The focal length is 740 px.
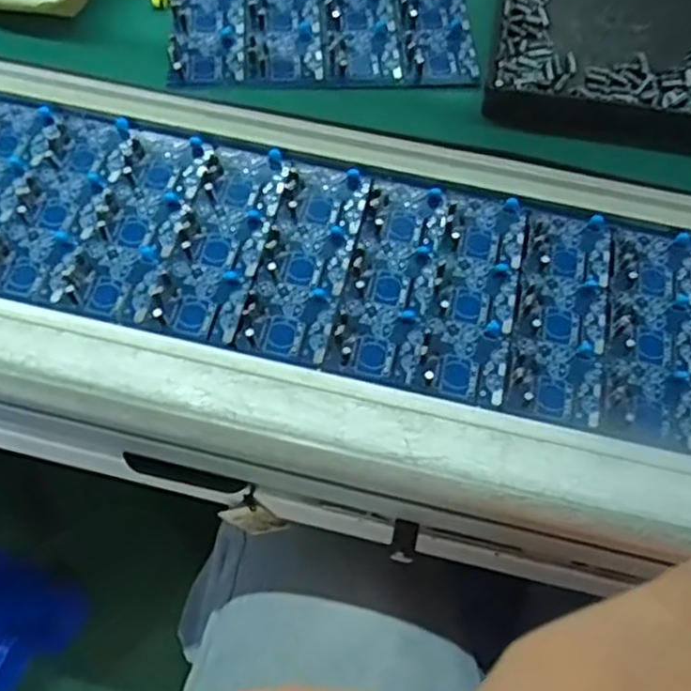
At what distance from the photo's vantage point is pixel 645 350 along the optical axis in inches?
15.90

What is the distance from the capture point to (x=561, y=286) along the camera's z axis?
1.372ft

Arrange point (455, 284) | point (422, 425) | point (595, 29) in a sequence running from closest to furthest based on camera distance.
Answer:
point (422, 425), point (455, 284), point (595, 29)

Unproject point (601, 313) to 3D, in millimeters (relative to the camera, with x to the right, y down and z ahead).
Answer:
(141, -18, 412)

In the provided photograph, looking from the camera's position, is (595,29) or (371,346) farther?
(595,29)

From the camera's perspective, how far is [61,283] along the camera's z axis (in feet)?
1.317

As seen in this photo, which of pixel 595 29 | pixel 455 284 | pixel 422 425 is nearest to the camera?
pixel 422 425

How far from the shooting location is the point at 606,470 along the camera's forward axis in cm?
36.0

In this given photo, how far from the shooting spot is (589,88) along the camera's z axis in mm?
454

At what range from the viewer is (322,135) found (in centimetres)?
45.0

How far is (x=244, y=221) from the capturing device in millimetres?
427

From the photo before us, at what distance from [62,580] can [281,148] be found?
0.758 meters

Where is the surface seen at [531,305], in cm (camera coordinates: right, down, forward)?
(10.1, -2.2, 40.3)

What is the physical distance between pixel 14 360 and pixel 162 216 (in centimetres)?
11.7

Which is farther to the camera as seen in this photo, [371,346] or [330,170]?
[330,170]

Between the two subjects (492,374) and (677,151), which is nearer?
(492,374)

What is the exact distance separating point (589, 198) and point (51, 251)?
1.030 feet

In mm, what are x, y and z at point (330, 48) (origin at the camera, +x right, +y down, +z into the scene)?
(-9, -187, 460)

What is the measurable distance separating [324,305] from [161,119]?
162mm

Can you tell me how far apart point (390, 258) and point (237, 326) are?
95mm

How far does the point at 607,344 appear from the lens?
402mm

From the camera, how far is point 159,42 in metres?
0.461

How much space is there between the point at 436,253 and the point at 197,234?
13.6 centimetres
